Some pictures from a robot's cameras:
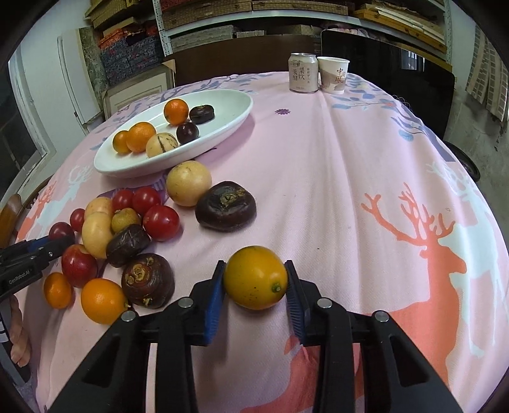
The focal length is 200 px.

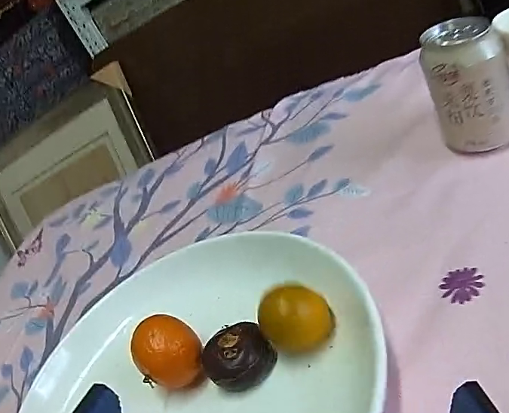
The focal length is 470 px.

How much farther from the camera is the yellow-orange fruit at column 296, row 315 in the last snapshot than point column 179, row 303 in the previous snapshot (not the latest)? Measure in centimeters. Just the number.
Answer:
15.4
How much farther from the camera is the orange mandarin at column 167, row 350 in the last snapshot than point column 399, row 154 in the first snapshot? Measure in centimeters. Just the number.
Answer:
6.7
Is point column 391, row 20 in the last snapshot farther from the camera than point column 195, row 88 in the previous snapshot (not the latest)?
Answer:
yes
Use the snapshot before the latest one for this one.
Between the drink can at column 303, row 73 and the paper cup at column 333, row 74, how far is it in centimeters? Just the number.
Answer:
6.6
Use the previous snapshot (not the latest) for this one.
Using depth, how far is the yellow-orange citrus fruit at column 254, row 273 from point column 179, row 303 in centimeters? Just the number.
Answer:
4.0
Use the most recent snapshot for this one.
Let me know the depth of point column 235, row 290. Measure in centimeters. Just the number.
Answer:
30.5
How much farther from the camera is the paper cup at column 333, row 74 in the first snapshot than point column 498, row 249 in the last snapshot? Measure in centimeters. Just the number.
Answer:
6.6
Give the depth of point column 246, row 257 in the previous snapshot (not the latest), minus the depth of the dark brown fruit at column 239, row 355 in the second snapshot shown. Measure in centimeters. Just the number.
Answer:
-13.4
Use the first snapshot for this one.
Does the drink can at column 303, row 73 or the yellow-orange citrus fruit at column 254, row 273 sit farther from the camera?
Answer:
drink can
